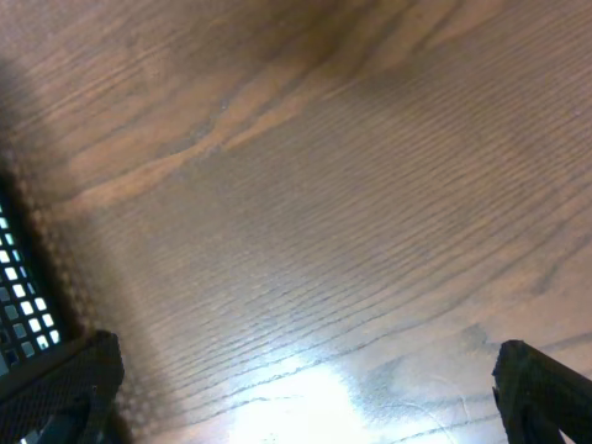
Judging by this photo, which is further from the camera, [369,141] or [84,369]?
[369,141]

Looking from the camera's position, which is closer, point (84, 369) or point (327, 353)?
point (84, 369)

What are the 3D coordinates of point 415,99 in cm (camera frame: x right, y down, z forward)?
(8.0, -8.3, 26.6)

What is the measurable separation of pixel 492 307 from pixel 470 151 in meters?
0.107

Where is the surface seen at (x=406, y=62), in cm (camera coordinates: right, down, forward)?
(7.4, -10.7, 26.6)

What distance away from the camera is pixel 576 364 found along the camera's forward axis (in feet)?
0.859

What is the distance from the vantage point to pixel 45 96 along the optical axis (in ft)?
0.968

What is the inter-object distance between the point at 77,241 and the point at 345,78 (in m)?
0.226

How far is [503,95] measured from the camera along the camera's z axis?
0.260 m

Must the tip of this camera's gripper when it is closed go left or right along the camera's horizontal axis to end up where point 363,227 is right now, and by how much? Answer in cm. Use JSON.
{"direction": "right", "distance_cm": 4.4}

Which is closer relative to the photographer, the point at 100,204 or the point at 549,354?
the point at 549,354

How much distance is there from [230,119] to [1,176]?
17.9 cm

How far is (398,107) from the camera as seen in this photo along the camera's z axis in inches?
10.54

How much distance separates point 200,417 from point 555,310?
0.848ft

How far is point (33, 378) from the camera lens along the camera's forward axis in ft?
0.239

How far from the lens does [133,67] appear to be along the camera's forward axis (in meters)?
0.287

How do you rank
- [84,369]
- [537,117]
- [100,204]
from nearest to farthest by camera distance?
[84,369], [537,117], [100,204]

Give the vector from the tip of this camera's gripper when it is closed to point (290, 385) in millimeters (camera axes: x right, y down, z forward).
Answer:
(-6, 81, 189)

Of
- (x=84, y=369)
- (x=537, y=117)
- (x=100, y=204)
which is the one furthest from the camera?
(x=100, y=204)

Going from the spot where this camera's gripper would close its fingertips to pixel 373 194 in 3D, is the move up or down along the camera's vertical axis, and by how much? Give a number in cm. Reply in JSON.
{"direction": "up", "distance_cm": 5.3}

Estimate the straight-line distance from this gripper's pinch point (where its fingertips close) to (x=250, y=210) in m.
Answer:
0.194

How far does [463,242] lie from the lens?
26.7cm

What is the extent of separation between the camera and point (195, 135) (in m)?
0.284

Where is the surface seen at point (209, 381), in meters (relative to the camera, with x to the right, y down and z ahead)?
(-0.063, 0.115, 0.290)

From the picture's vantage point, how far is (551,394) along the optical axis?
0.074 m

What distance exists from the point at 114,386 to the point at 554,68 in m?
0.301

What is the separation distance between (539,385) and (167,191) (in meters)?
0.258
